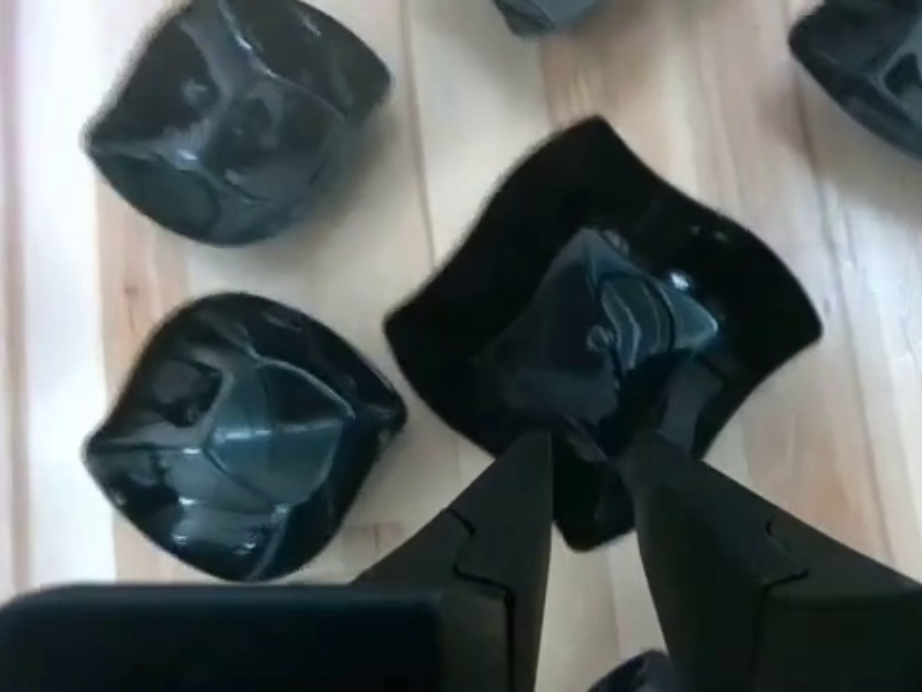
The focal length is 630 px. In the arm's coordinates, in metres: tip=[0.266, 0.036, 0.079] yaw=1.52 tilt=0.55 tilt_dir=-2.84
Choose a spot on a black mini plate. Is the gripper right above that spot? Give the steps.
Black mini plate: pixel (252, 423)
Spot straight below the gripper: (617, 453)
Offset right in the picture ≈ -0.116 m
Offset up in the picture ≈ 0.008 m
Picture right, in the arm's axes = (cos(yaw), sin(yaw)) = (cos(1.52), sin(1.52)) = (0.051, 0.999)
Picture up, in the arm's axes = (-sin(yaw), cos(yaw)) = (-0.999, 0.051)
Move = offset right · picture right + offset up · picture up = -0.116 · (0.051, 0.999) + 0.008 · (-0.999, 0.051) = (-0.014, -0.115) m
Target = tip + move = (0.266, 0.036) + (-0.014, -0.115) = (0.252, -0.079) m
Distance to move = √((-0.014)² + (-0.115)²) = 0.116 m
Lined up (within 0.02 m)? 0.116 ≥ 0.02, so no
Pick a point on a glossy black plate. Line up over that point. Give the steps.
Glossy black plate: pixel (227, 131)
Spot straight below the gripper: (617, 453)
Offset right in the picture ≈ -0.126 m
Offset up in the picture ≈ 0.104 m
Picture right, in the arm's axes = (cos(yaw), sin(yaw)) = (cos(1.52), sin(1.52)) = (0.051, 0.999)
Picture up, in the arm's axes = (-sin(yaw), cos(yaw)) = (-0.999, 0.051)
Move = offset right · picture right + offset up · picture up = -0.126 · (0.051, 0.999) + 0.104 · (-0.999, 0.051) = (-0.110, -0.121) m
Target = tip + move = (0.266, 0.036) + (-0.110, -0.121) = (0.156, -0.085) m
Distance to move = √((-0.110)² + (-0.121)²) = 0.164 m
Lined up before the move (within 0.02 m)? 0.164 ≥ 0.02, so no
